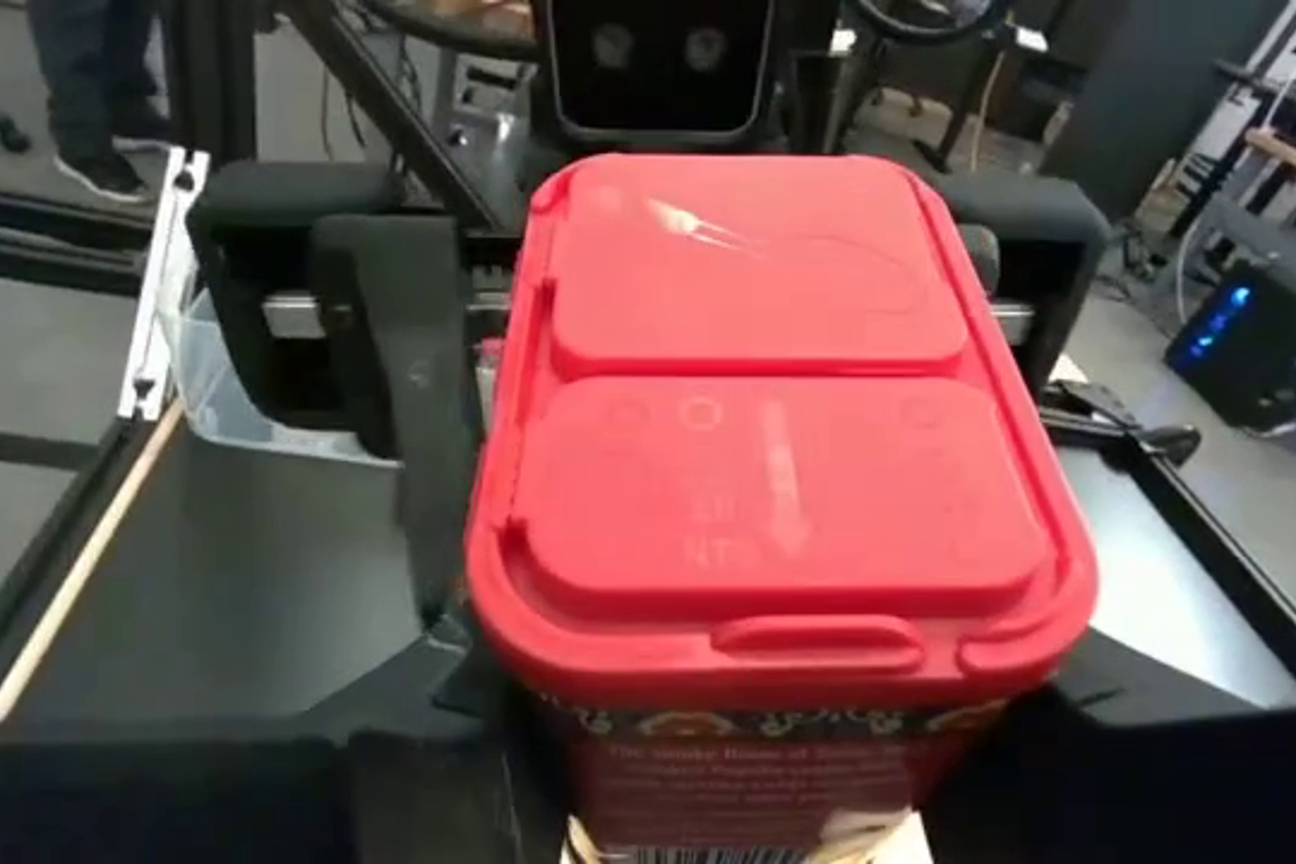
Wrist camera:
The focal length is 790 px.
How wide is the red blocky spice container, so I know how far to open the claw?
1. 6.8 cm
2. 4.8 cm
=> 2
Need to know how long the red blocky spice container is before moving on.
1. 3.5 cm
2. 7.3 cm
3. 5.0 cm
=> 2
Find the distance between the red blocky spice container and the camera.
1. 5.5 cm
2. 9.3 cm
3. 16.0 cm
=> 1
